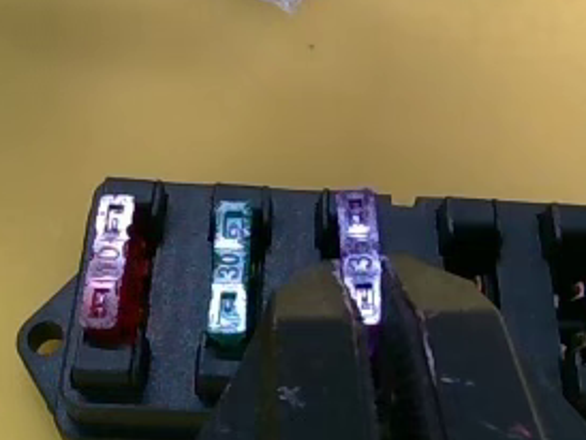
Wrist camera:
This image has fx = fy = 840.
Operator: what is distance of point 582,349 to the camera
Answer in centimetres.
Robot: 11.9 centimetres
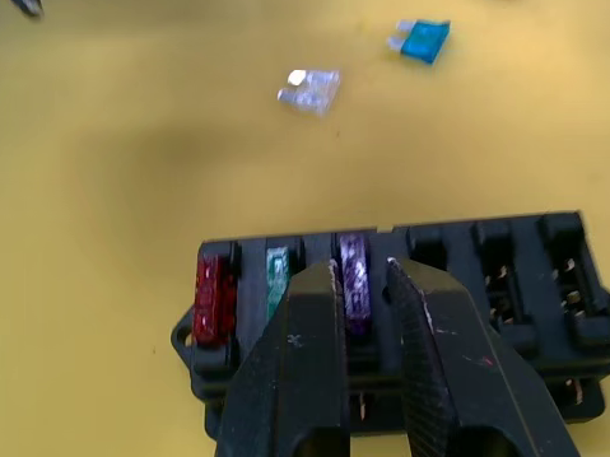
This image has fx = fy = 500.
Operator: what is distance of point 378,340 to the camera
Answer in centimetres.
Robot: 10.6 centimetres
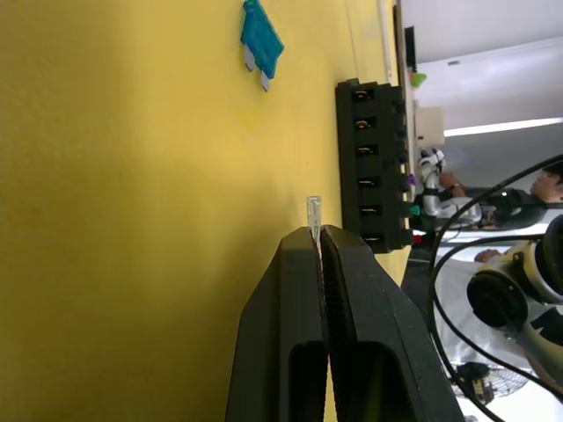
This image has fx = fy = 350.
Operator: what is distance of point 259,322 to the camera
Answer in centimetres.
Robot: 6.4 centimetres
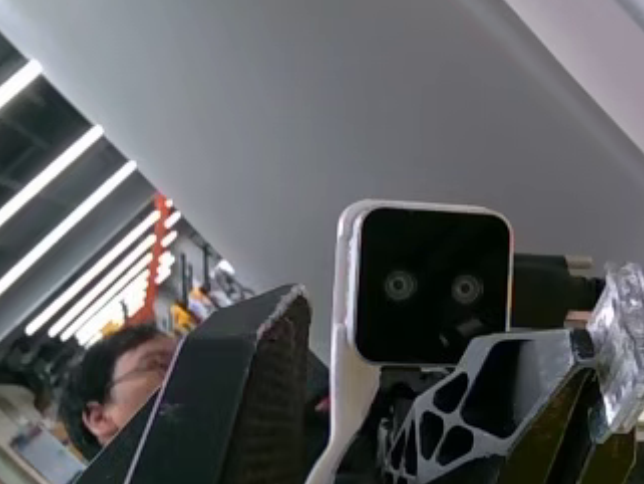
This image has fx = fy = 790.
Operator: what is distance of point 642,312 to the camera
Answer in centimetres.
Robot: 8.8 centimetres
